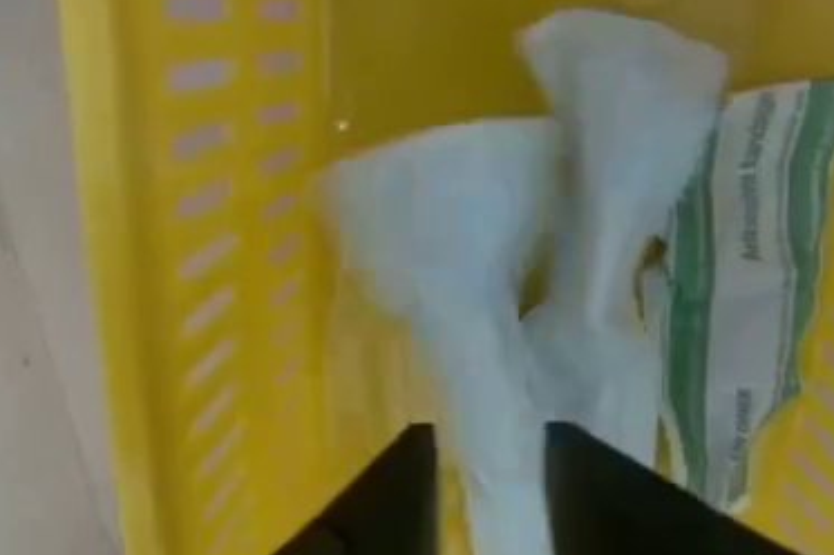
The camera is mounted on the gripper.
<question>The arm nudges the green-printed packet seen at (745, 280) directly toward the white crumpled packet seen at (468, 271). In which image direction does the green-printed packet seen at (745, 280) move, left or right?
1. left
2. right</question>
<answer>1</answer>
<question>To move the green-printed packet seen at (745, 280) onto the spot of the white crumpled packet seen at (468, 271) by the shortest path, which way does it go in the image, right or left?
1. left
2. right</question>
<answer>1</answer>
